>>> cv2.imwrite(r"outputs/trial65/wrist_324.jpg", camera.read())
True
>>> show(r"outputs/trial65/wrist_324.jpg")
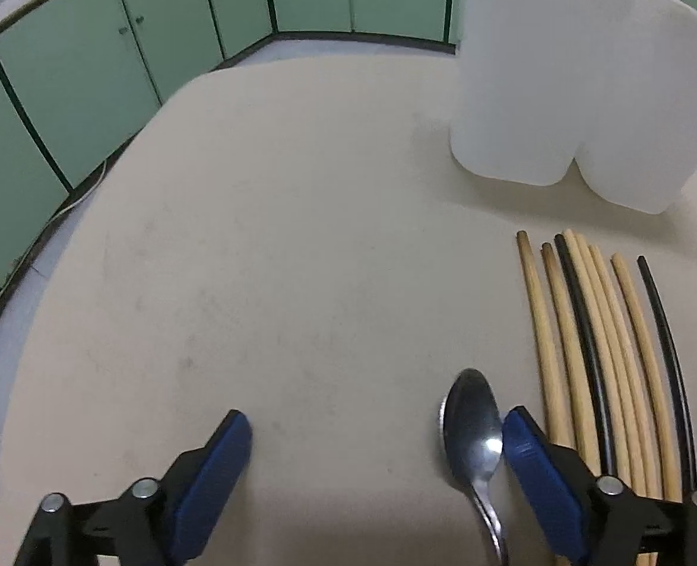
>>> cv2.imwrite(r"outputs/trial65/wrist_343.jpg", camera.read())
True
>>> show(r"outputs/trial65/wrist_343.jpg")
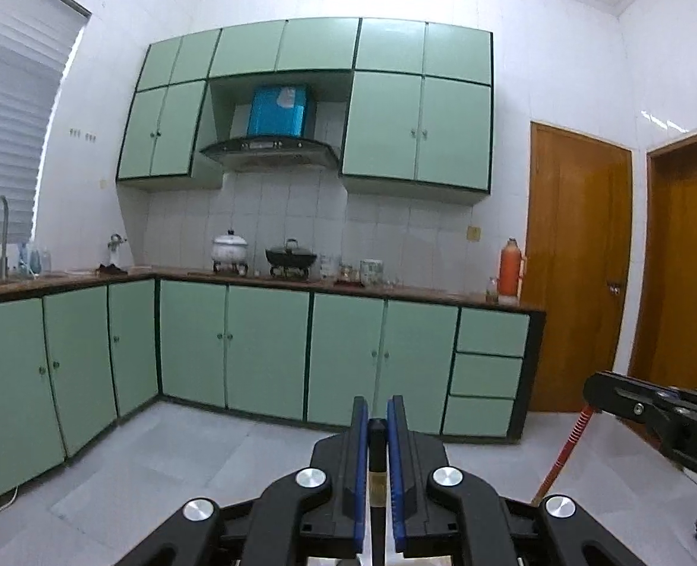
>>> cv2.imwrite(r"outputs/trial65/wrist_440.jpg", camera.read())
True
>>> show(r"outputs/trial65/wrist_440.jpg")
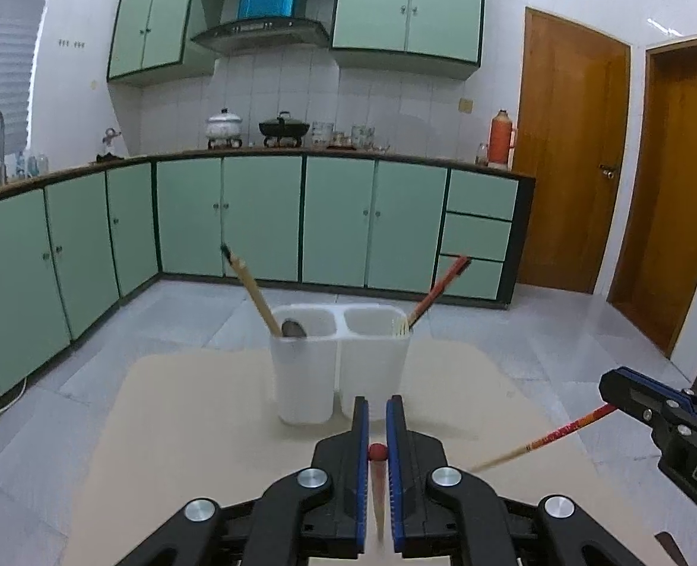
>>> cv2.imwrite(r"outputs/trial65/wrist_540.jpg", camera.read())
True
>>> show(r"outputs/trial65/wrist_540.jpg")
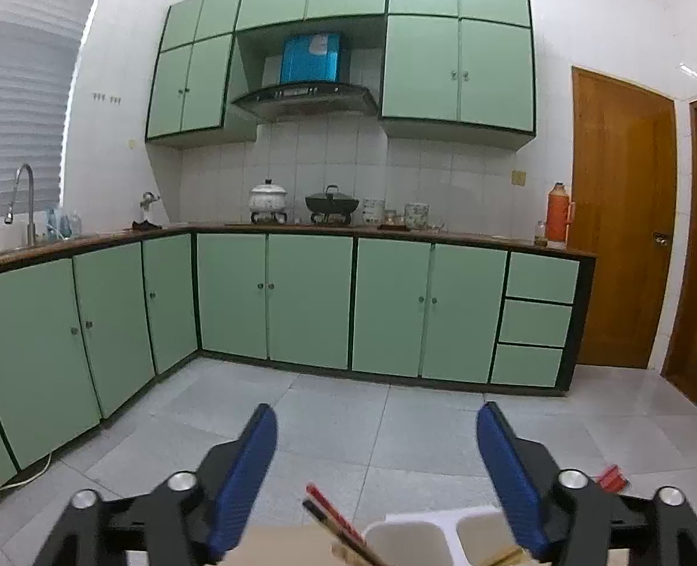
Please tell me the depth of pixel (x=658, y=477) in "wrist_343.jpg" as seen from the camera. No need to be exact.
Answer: That's 1197 mm.
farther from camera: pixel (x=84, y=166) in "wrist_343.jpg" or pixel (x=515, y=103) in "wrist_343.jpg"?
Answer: Pixel (x=515, y=103) in "wrist_343.jpg", I'd say.
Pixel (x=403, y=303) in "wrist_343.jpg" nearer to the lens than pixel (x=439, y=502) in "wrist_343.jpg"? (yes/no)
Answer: No.
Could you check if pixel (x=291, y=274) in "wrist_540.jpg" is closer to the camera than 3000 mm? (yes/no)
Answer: Yes.
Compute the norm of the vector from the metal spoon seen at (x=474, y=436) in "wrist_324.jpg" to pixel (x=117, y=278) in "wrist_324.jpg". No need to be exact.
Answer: My estimate is 174 mm.
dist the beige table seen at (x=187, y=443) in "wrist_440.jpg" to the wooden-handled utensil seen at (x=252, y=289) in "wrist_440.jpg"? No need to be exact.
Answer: approx 204 mm
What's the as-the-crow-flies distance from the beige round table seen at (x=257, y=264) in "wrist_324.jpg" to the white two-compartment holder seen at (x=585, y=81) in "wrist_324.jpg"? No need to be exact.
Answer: Close to 162 mm.
